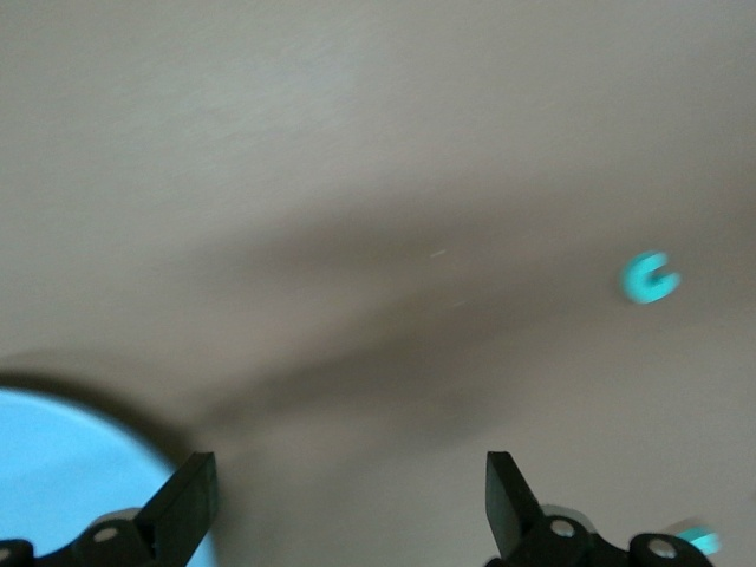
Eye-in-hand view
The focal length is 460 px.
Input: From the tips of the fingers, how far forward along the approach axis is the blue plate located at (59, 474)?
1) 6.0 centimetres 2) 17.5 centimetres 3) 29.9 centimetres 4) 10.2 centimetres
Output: 1
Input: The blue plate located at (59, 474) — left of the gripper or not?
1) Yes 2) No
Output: 1
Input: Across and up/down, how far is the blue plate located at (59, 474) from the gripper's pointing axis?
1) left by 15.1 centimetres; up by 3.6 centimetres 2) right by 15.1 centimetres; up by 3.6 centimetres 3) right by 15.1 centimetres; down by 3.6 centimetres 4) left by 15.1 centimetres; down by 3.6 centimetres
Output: 4
